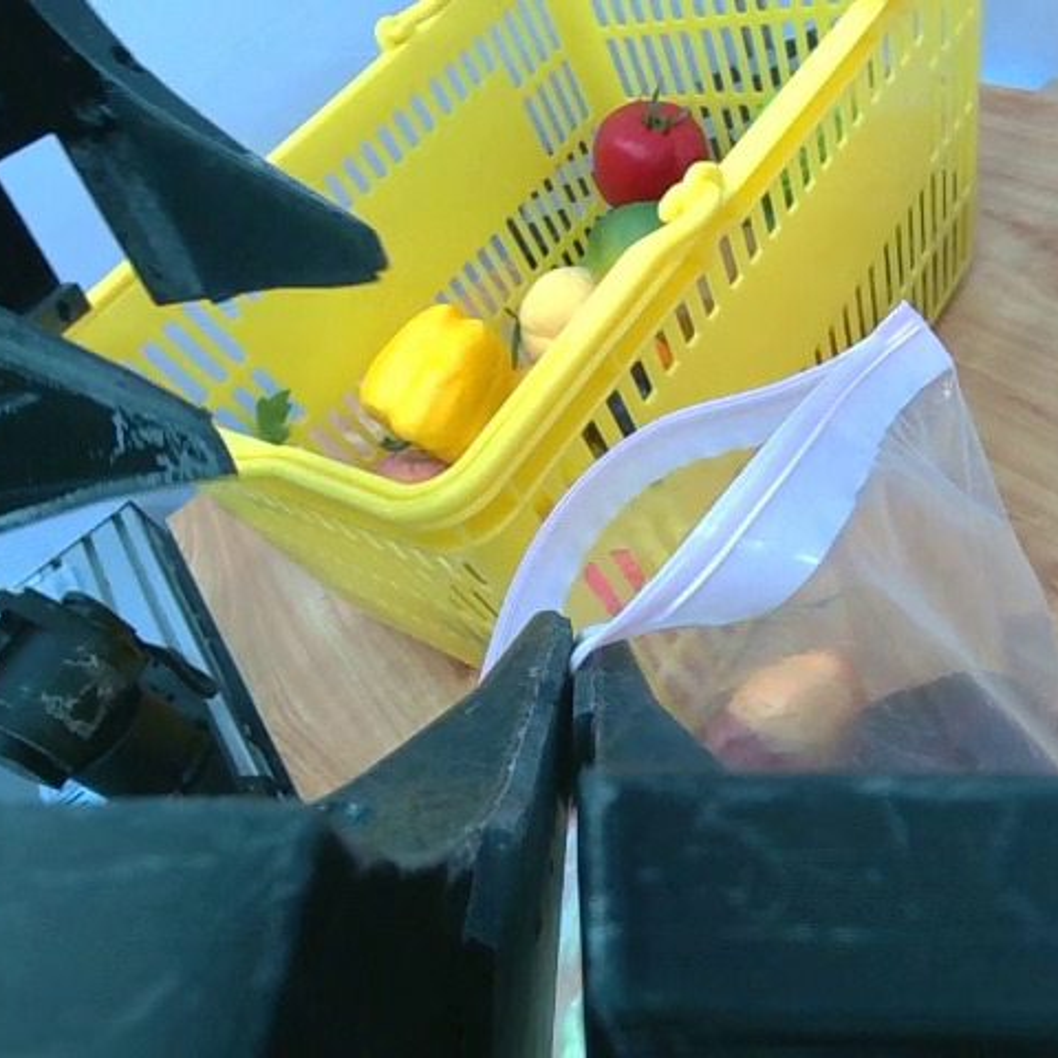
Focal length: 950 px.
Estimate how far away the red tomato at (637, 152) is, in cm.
61.7
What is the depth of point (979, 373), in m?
0.546
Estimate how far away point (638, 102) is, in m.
0.634
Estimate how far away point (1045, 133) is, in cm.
66.3
